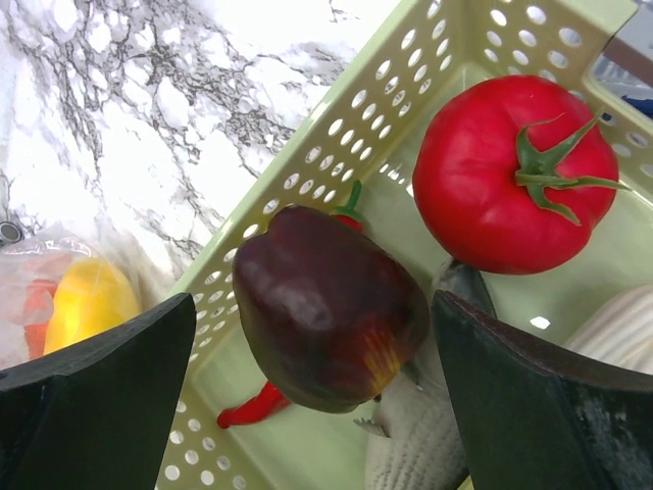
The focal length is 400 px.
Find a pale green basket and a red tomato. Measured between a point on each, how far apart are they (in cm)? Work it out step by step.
Pale green basket: pixel (430, 51), depth ≈ 17.9 cm
Red tomato: pixel (484, 216), depth ≈ 15.2 cm
Gap across the image ≈ 7.7 cm
Depth gap = 17.9 − 15.2 = 2.7 cm
Distance = √(gap across the image² + depth gap²) = √(7.7² + 2.7²) = 8.2 cm
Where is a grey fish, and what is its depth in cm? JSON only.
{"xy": [415, 453], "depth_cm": 19.0}
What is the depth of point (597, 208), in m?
0.151
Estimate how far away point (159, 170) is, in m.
0.286
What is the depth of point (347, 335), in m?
0.131
